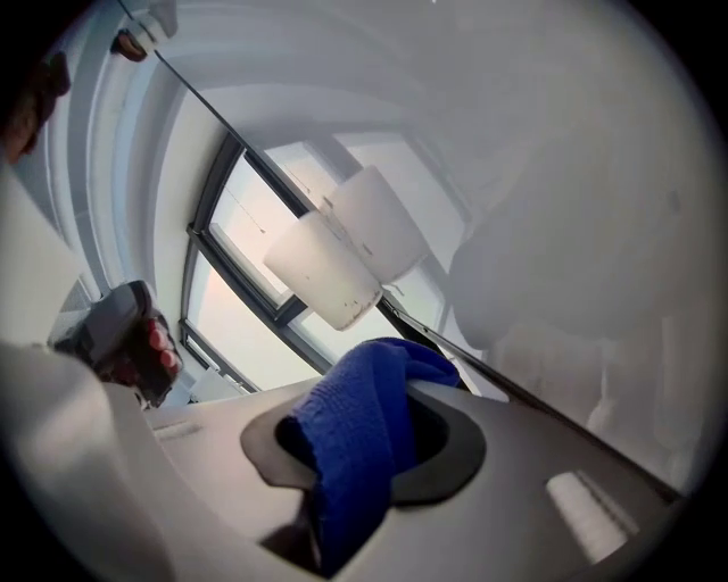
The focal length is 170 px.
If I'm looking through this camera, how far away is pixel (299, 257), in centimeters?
13.4 centimeters

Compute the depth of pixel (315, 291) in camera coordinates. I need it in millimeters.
147 millimeters

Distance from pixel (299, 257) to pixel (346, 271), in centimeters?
4.1 centimeters

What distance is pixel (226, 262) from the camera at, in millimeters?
961 millimeters

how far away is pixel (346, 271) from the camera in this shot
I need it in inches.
5.9 inches

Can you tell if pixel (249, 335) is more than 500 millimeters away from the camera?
yes

